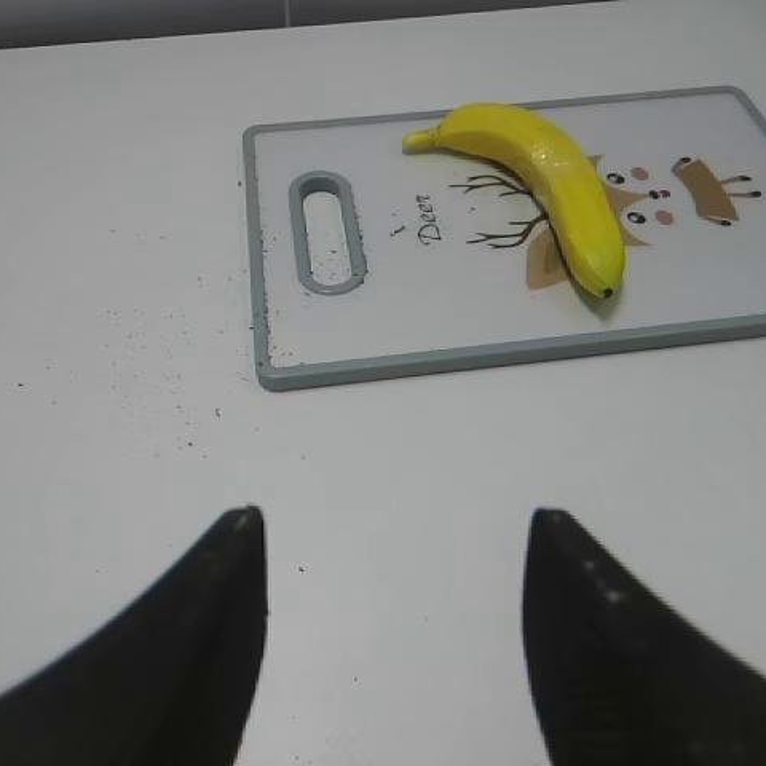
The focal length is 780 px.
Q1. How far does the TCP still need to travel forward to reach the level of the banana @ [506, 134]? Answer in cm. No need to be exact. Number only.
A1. 41

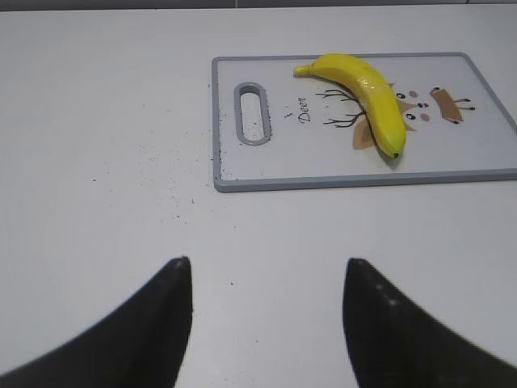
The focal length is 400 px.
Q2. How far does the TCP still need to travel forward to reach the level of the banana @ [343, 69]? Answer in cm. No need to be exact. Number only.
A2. 41

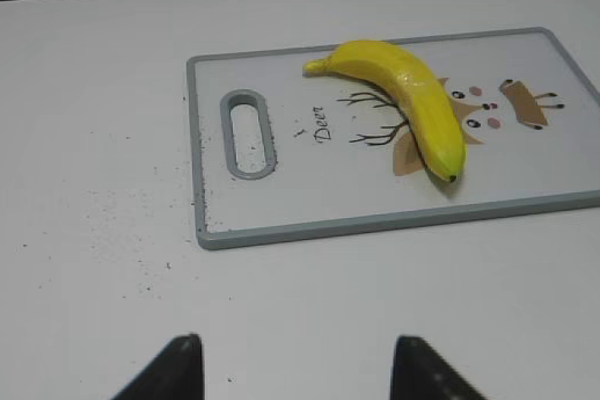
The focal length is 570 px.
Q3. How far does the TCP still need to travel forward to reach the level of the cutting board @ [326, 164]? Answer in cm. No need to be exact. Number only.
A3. 34

